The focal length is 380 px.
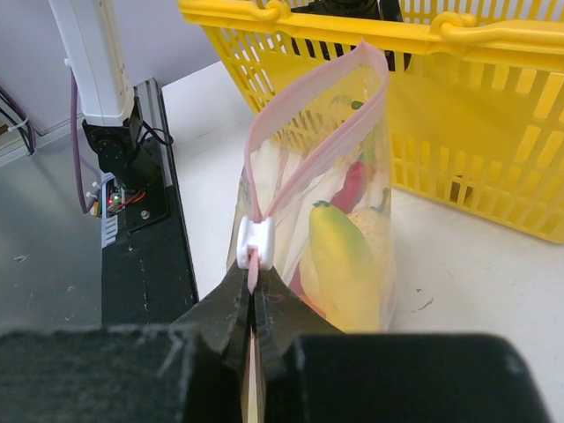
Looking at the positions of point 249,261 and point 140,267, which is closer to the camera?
point 249,261

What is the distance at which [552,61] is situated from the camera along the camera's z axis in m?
0.229

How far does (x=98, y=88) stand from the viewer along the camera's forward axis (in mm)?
456

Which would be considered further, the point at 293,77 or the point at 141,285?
the point at 141,285

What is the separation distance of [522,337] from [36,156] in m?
0.867

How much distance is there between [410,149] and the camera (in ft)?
1.279

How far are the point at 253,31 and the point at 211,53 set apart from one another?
0.493 m

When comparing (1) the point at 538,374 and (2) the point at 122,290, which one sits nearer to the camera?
(1) the point at 538,374

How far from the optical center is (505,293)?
0.371 metres

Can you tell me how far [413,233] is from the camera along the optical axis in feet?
1.415

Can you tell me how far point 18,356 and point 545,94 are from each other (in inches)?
12.20

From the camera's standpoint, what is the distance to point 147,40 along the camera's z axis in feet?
2.469

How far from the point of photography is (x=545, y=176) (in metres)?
0.316

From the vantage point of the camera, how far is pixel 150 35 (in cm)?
74.6

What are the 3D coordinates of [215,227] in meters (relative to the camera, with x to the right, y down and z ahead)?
(-0.092, 0.022, 0.516)

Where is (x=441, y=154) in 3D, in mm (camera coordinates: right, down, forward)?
(149, -54, 369)

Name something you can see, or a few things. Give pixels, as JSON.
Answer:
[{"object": "pink zipper", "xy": [320, 132]}]

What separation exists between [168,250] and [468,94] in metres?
0.391
